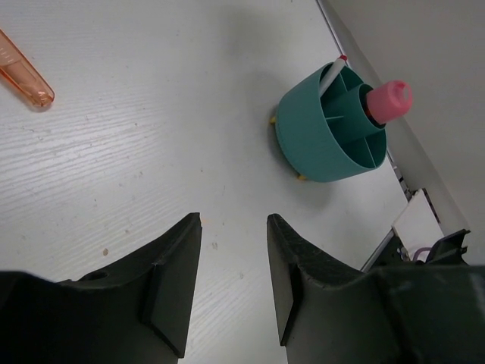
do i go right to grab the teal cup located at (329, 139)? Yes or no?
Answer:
Yes.
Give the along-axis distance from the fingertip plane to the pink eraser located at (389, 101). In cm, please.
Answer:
The pink eraser located at (389, 101) is 19.8 centimetres ahead.
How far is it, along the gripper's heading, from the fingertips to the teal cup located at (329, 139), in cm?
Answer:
Still 17.4 centimetres.
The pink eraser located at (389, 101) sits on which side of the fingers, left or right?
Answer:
From what I can see, right.
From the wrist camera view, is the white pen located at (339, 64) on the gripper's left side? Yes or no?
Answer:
No.
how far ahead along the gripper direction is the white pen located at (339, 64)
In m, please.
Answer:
That'd be 0.266 metres.
